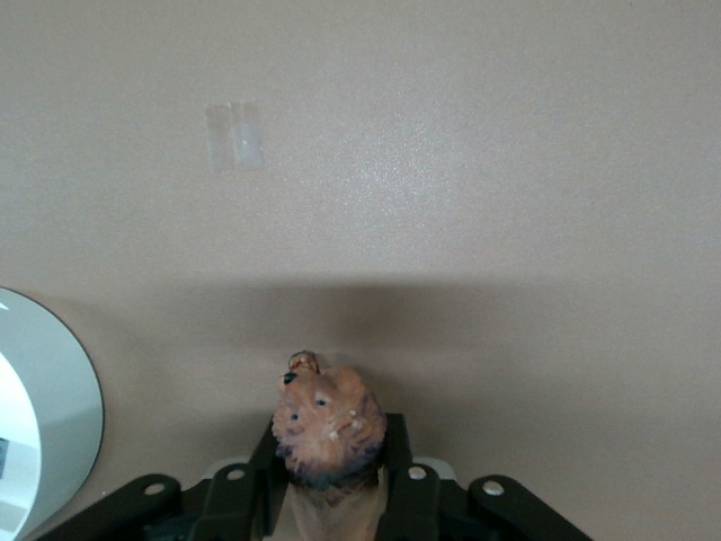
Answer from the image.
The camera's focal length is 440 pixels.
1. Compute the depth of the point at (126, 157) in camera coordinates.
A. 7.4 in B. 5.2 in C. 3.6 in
A
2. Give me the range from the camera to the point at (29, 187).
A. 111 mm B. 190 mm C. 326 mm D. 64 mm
B
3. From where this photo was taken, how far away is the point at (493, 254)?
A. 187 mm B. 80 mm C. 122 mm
A
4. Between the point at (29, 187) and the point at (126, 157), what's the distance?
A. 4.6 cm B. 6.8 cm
A
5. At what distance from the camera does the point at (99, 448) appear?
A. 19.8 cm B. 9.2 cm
A
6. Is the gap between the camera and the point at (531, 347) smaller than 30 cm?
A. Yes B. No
A
